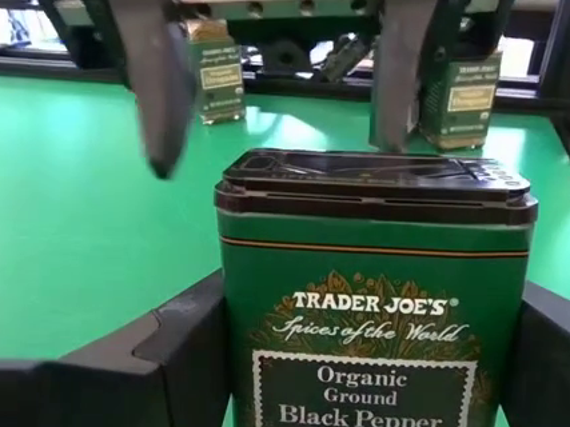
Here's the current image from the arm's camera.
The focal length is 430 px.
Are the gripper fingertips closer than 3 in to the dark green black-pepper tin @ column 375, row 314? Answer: Yes.
